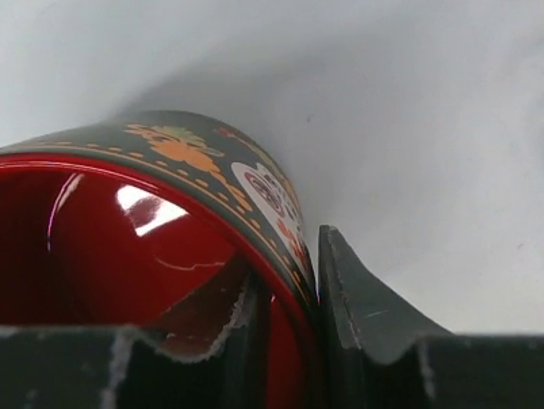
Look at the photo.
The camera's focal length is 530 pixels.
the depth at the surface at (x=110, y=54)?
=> Close to 20.0 cm.
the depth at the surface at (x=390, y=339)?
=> Close to 7.2 cm.
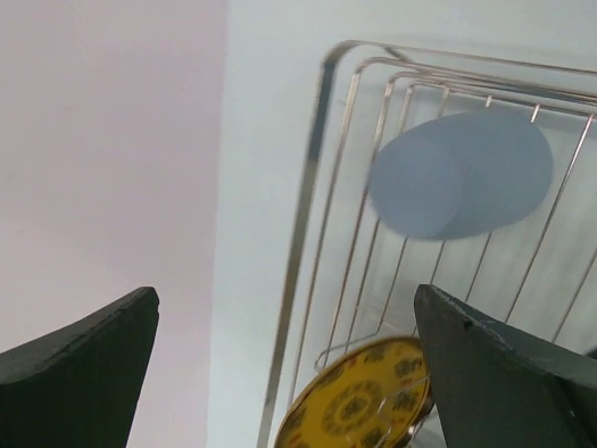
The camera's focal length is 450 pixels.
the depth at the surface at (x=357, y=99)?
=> Close to 38.0 cm.
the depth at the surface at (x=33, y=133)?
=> Close to 38.0 cm.
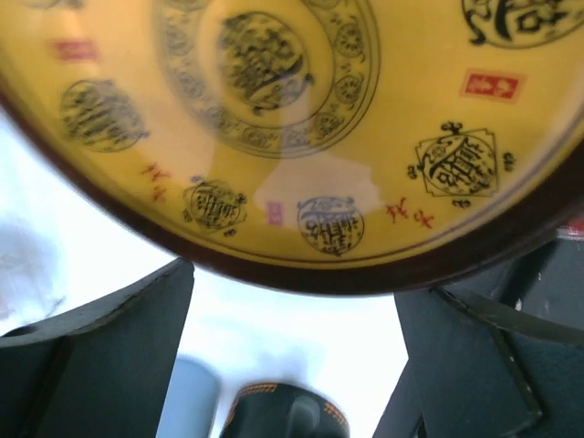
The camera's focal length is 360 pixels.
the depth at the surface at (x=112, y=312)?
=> Close to 8.5 cm.
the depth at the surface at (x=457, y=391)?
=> Close to 9.1 cm.
